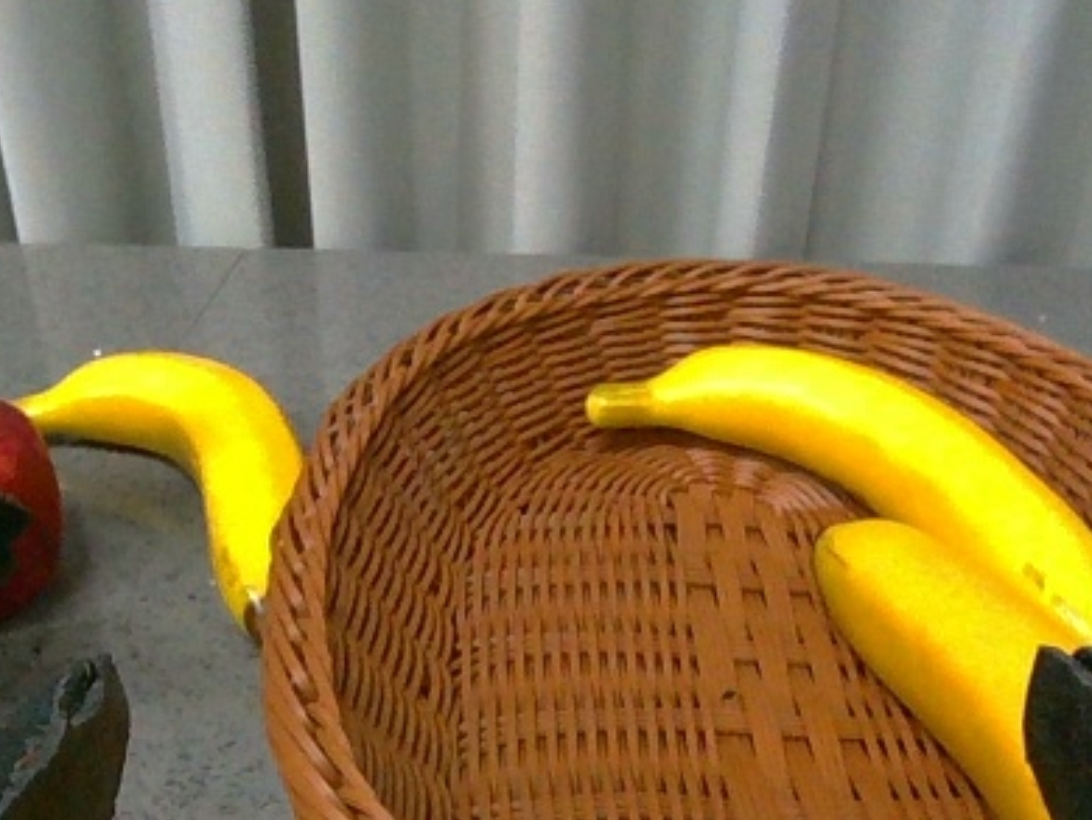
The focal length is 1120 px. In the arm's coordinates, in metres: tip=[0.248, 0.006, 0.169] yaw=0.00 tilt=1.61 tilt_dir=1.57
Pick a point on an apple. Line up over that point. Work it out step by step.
Apple: at (37, 502)
Spot straight below the gripper: below the picture
Error right in the picture ≈ -0.142 m
Error up in the picture ≈ 0.220 m
Picture right, in the arm's axes = (cos(yaw), sin(yaw)) = (cos(0.00), sin(0.00)) = (1.000, 0.000)
Picture up, in the arm's axes = (-sin(yaw), cos(yaw)) = (0.000, 1.000)
Move = error right × picture right + error up × picture up = -0.142 × (1.000, 0.000) + 0.220 × (0.000, 1.000) = (-0.142, 0.220) m
Goal = tip + move = (0.248, 0.006) + (-0.142, 0.220) = (0.106, 0.226) m
Length of the move = √((-0.142)² + 0.220²) = 0.262 m
Lined up already (within 0.02 m)? 0.262 ≥ 0.02, so no
